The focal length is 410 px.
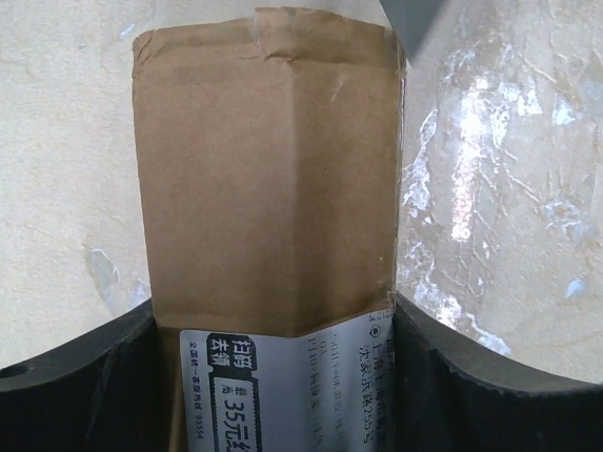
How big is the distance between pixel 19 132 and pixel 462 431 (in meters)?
0.227

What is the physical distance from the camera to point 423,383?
0.088m

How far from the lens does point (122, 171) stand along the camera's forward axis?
19.7cm

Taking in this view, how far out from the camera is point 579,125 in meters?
0.175

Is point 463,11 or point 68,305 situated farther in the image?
point 68,305

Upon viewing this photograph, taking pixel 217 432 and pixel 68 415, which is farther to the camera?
pixel 217 432

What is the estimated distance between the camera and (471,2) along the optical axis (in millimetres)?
176

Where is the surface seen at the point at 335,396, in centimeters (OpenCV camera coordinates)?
(0.8, 4.2, 10.1)

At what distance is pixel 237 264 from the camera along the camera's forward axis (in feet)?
0.327

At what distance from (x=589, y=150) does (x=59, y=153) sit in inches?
9.65

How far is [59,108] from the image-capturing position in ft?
0.650

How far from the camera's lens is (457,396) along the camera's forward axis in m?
0.069

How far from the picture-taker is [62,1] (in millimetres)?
194

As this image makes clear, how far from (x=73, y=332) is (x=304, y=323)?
16.1 centimetres

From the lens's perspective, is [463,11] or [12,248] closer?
[463,11]

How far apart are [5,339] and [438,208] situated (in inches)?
8.82

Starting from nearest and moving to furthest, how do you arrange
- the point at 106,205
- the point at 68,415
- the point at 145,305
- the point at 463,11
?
the point at 68,415
the point at 145,305
the point at 463,11
the point at 106,205

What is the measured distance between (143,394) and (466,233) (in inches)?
5.73

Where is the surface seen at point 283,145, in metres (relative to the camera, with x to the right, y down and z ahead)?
(-0.004, -0.019, 0.095)

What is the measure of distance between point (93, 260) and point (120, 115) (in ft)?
0.236

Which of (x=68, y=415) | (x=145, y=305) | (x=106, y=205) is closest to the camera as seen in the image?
(x=68, y=415)

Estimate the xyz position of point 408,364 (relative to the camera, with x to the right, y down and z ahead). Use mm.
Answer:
(26, 34, 100)

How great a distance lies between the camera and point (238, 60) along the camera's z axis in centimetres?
9.7
